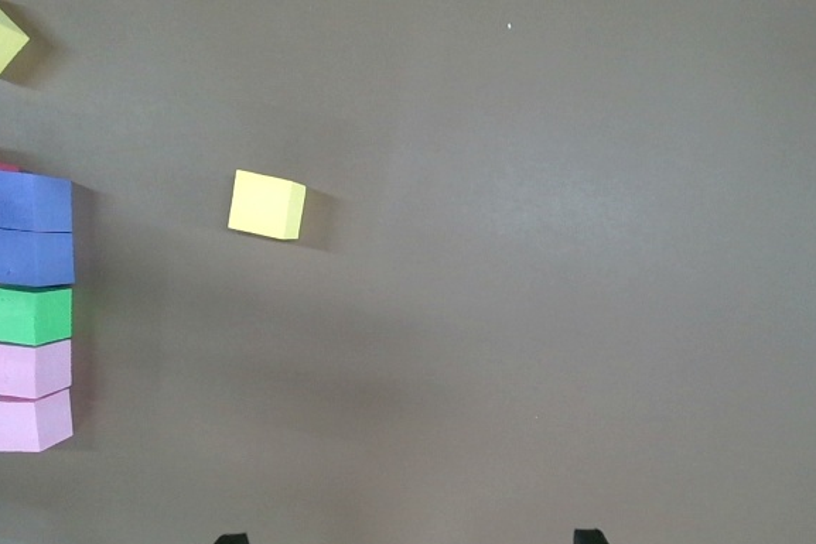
<question>Which is horizontally closer to the image's right edge, the purple block at (26, 370) or the yellow cube at (267, 204)?
A: the yellow cube
B: the purple block</question>
<answer>A</answer>
<question>In a horizontally flipped copy of this photo, which side of the yellow cube at (267, 204) would the green block at (28, 317) be on: left or right?
A: right
B: left</question>
<answer>A</answer>
